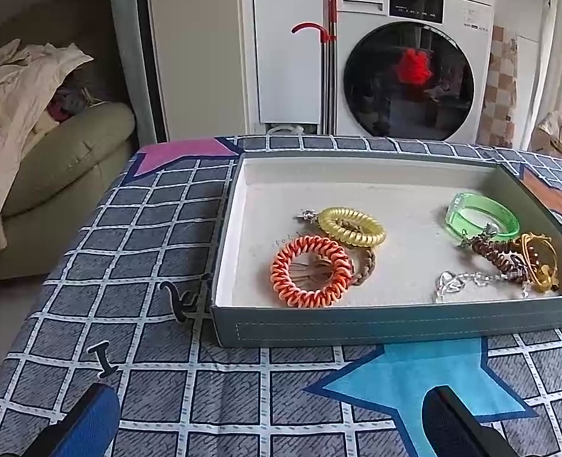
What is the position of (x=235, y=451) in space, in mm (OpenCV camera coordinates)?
(-22, 107, 151)

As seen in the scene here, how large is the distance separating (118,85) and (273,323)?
3.809 feet

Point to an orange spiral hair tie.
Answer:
(311,270)

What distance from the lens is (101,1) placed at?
3.385ft

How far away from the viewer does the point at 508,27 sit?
41.87 inches

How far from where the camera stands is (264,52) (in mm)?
1214

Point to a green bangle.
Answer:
(483,214)

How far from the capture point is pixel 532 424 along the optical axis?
148mm

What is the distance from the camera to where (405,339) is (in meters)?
0.201

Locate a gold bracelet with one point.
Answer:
[540, 261]

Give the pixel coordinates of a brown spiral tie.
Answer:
(497,254)

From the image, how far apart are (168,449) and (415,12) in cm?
134.8

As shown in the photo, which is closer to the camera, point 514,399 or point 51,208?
point 514,399

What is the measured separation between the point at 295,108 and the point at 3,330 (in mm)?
1299

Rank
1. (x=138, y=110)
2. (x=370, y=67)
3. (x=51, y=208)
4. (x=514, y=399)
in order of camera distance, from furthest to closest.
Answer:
(x=370, y=67) → (x=138, y=110) → (x=51, y=208) → (x=514, y=399)

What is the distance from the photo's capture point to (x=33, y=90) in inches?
31.33

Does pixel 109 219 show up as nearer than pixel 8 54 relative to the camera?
Yes

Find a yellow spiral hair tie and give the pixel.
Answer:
(352, 226)

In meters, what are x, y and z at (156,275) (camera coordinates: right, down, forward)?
(-0.095, 0.034, 0.264)

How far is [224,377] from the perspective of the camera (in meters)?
0.188

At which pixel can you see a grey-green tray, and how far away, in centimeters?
(406, 331), 19.6 centimeters

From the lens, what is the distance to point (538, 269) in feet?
0.781

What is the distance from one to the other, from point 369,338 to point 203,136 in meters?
1.005
